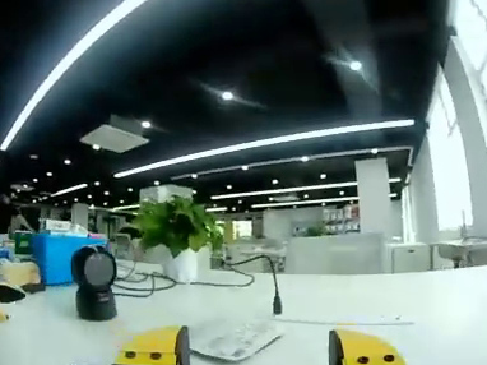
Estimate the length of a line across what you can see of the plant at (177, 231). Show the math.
Physical size ≈ 18.2 cm
Edges: (172, 198), (181, 250)
Size in pixels = sqrt((181 - 172)^2 + (250 - 198)^2) = 53 px
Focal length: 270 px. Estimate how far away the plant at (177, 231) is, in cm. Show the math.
Distance from the camera = focal length * physical size / size in pixels = 270 * 18.2 / 53 = 92.7 cm
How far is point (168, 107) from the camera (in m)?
3.488
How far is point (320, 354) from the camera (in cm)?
30.3
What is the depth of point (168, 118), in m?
3.741
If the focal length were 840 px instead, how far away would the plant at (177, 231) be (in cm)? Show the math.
Distance from the camera = focal length * physical size / size in pixels = 840 * 18.2 / 53 = 288.5 cm
